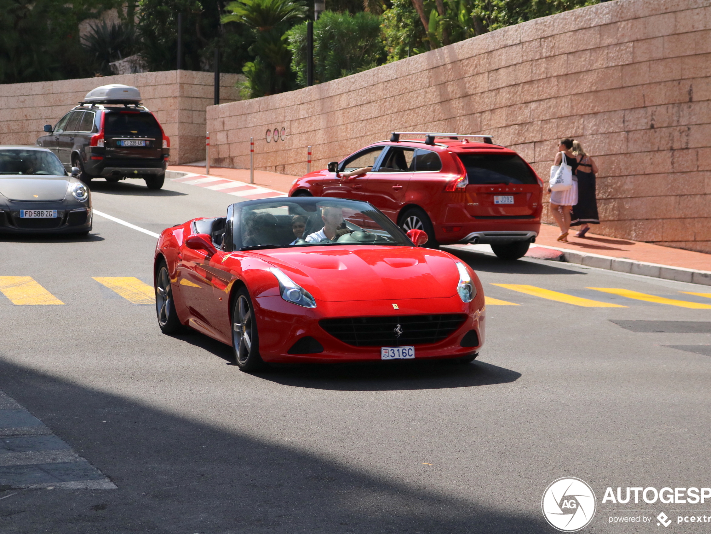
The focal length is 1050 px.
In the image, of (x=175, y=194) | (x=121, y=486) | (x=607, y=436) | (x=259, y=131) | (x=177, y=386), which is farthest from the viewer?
(x=259, y=131)

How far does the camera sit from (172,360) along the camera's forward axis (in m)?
8.26

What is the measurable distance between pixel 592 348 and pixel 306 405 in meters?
3.42

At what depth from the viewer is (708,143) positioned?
58.9ft

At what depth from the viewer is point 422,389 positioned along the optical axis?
721 centimetres

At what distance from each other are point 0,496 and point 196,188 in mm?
22688

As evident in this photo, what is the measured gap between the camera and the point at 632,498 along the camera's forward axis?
4.76 m

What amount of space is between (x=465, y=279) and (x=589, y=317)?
143 inches

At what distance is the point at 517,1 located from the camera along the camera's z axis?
85.8 ft

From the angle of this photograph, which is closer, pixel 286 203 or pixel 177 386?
pixel 177 386

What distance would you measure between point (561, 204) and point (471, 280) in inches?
431

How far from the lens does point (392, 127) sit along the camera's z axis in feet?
88.4

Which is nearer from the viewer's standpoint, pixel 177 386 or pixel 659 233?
pixel 177 386

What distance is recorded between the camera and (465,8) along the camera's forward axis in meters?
28.9

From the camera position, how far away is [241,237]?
27.6 ft

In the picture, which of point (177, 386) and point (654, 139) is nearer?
point (177, 386)

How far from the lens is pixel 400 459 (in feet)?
17.6

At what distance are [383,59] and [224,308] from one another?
29296mm

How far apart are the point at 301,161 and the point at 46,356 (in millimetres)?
23644

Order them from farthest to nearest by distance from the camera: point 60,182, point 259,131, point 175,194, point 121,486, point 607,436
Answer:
point 259,131 → point 175,194 → point 60,182 → point 607,436 → point 121,486

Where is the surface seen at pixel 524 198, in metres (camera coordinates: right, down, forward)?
(2.45, -0.99, 15.23)

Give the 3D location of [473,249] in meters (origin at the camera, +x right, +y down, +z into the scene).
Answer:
(1.98, -0.30, 17.73)

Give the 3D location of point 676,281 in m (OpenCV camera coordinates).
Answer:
(4.75, 0.21, 15.61)
